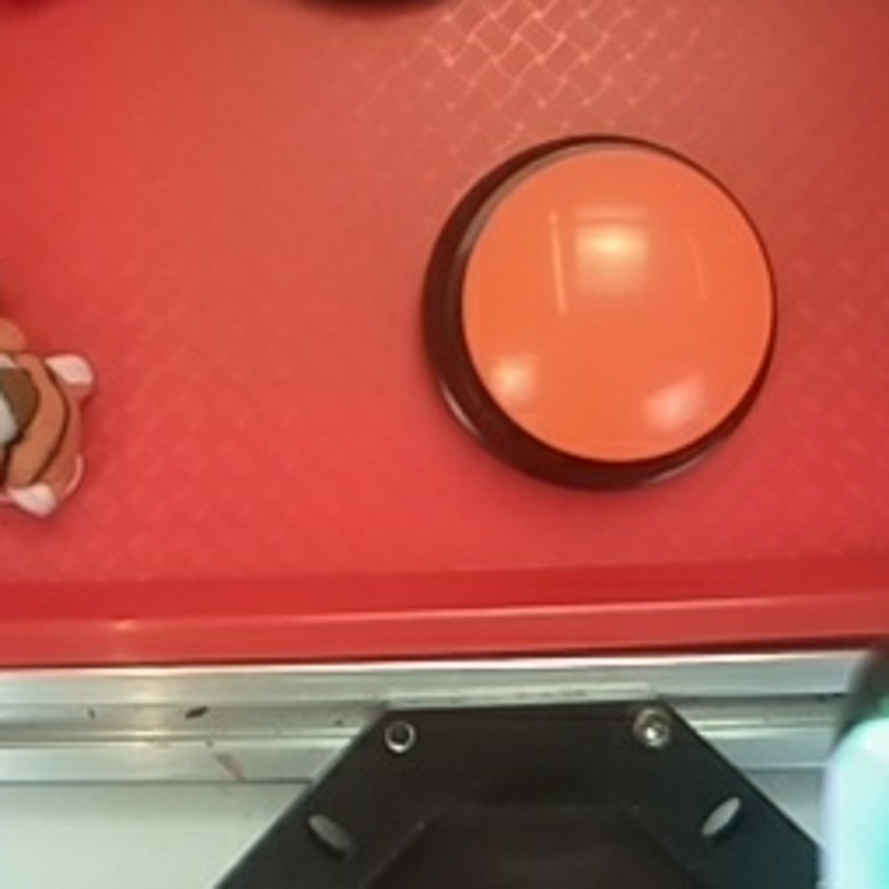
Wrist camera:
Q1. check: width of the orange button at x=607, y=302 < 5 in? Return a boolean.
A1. True

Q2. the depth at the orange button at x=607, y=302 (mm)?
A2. Approx. 250 mm

